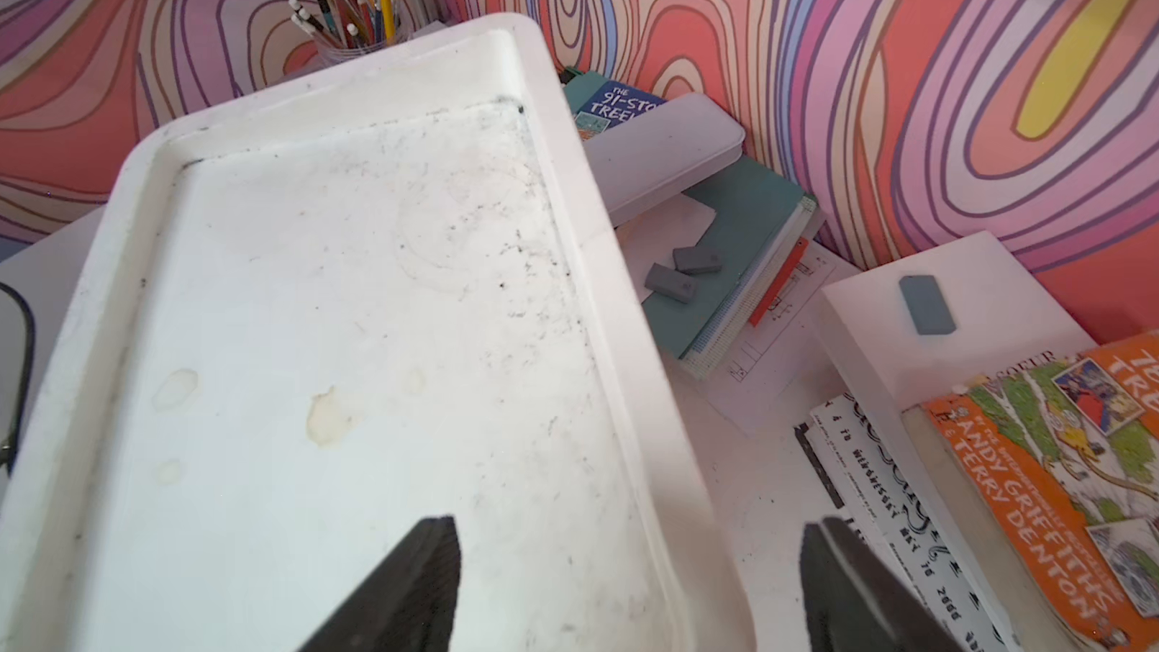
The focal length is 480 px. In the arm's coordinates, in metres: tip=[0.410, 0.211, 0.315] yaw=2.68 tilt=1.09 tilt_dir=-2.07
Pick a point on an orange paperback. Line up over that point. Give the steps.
Orange paperback: pixel (1150, 495)
Where the gripper would land: (630, 579)
Offset right in the picture ≈ 0.298 m
Offset up in the picture ≈ 0.051 m
Picture right, in the arm's axes = (cos(yaw), sin(yaw)) = (cos(2.68), sin(2.68)) = (-0.895, 0.445)
Picture up, in the arm's axes = (-sin(yaw), cos(yaw)) = (-0.445, -0.895)
Move = offset right · picture right + offset up · picture up = 0.298 · (-0.895, 0.445) + 0.051 · (-0.445, -0.895) = (-0.289, 0.087) m
Target = tip + move = (0.410, 0.211) + (-0.289, 0.087) = (0.121, 0.298) m
Length of the move = √((-0.289)² + 0.087²) = 0.302 m
Lined up already (within 0.02 m)? 0.302 ≥ 0.02, so no
